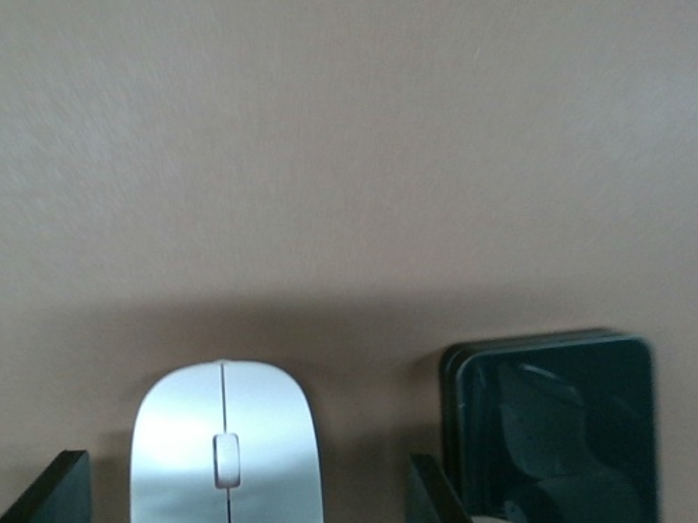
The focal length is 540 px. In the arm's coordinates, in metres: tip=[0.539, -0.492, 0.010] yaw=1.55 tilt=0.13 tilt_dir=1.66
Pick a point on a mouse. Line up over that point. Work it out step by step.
Mouse: at (228, 516)
Spot straight below the gripper: (249, 465)
Error right in the image ≈ -0.007 m
Error up in the image ≈ -0.014 m
Image right, in the arm's axes = (cos(yaw), sin(yaw)) = (cos(1.55), sin(1.55)) = (0.021, 1.000)
Image up, in the arm's axes = (-sin(yaw), cos(yaw)) = (-1.000, 0.021)
Move = error right * image right + error up * image up = -0.007 * (0.021, 1.000) + (-0.014) * (-1.000, 0.021) = (0.014, -0.007) m
Goal = tip + move = (0.539, -0.492) + (0.014, -0.007) = (0.553, -0.499) m
Distance to move = sqrt(0.014^2 + (-0.007)^2) = 0.016 m
Lined up to begin with (within 0.02 m)? 0.016 < 0.02, so yes
